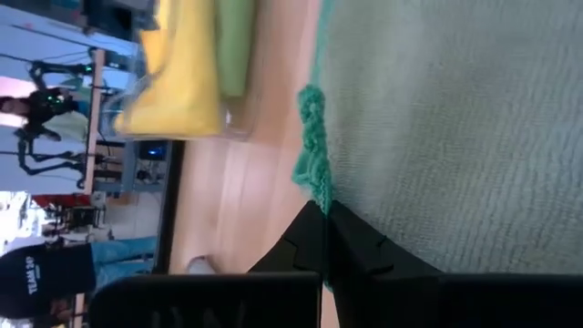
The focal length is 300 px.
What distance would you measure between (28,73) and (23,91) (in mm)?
190

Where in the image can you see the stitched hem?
(312,149)

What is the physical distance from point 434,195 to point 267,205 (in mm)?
143

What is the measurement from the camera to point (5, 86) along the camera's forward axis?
270.0 centimetres

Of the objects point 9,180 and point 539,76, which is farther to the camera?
point 9,180

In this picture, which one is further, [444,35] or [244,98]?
[244,98]

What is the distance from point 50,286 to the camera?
2220 mm

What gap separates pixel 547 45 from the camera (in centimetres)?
10.6

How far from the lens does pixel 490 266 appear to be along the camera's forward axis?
116 mm

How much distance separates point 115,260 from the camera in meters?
2.465

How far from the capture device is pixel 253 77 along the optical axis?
0.279 m

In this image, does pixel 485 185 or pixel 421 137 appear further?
pixel 421 137

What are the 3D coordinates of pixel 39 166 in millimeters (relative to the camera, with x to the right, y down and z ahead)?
(-2546, -2, 2916)

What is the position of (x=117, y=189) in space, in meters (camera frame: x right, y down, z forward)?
(-1.691, 0.215, 2.798)

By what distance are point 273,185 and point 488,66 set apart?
165mm

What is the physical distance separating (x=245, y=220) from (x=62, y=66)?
3405 mm

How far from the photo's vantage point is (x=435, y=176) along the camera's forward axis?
0.438 ft

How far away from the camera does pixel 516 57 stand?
0.113 metres
